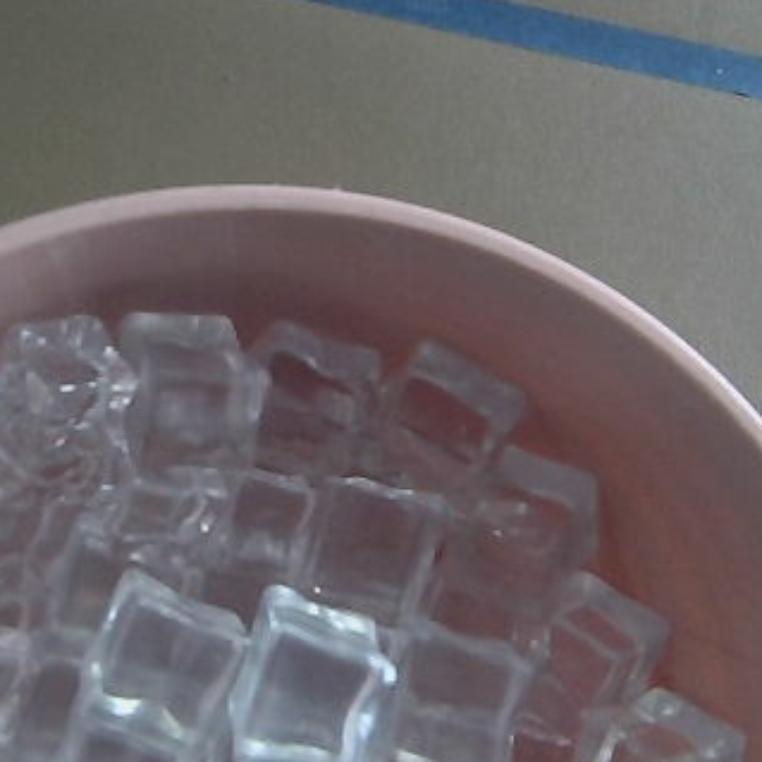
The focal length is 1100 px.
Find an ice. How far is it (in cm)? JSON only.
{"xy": [314, 681], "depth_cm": 19.0}
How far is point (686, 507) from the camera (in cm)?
18.8
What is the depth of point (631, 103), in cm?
26.5
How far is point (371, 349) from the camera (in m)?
0.205
